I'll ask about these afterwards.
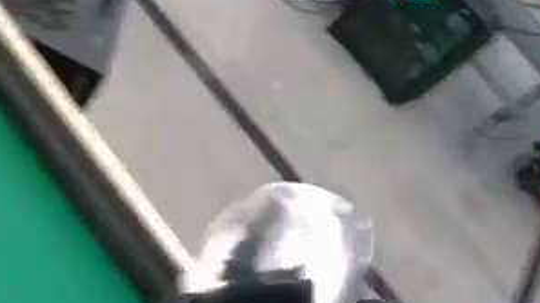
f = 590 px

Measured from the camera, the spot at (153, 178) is 1.5 m away.
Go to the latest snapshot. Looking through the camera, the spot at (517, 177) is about 3.0 m away.
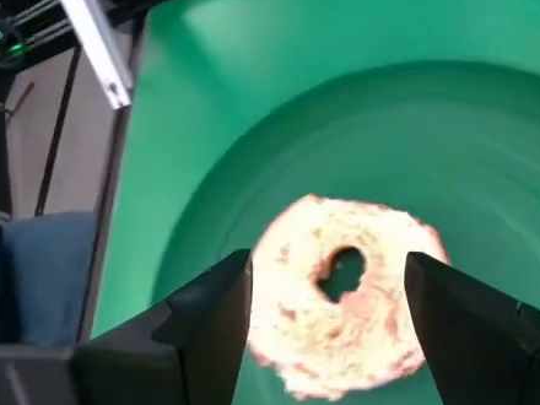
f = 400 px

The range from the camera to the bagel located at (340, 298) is 0.2 m.
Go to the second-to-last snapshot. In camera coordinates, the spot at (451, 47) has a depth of 2.4 m.
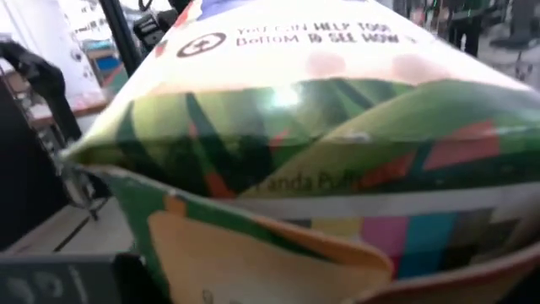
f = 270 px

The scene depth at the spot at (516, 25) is 4.0 m.
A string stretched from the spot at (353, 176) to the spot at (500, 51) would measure 5.7 m.
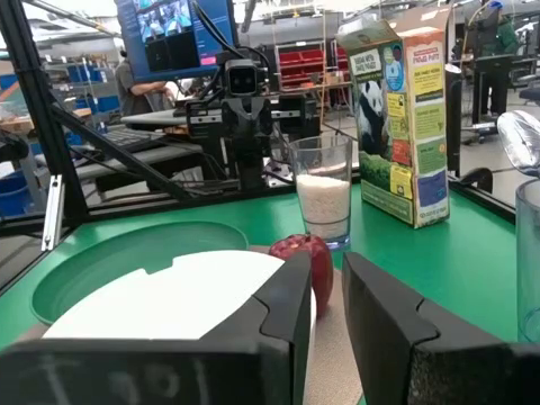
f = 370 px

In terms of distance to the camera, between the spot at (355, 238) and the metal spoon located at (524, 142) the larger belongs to the spot at (355, 238).
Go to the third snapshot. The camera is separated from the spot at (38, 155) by 2.8 m.
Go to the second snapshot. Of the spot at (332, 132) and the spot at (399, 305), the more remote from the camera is the spot at (332, 132).
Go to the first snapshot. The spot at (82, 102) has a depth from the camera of 0.8 m.
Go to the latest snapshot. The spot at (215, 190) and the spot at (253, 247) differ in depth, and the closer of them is the spot at (253, 247).
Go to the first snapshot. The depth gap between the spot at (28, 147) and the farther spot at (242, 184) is 1.4 m.
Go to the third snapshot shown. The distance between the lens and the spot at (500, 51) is 4.2 m.
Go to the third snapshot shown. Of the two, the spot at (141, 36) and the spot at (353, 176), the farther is the spot at (141, 36).
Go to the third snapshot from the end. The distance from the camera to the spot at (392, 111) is 0.2 m.
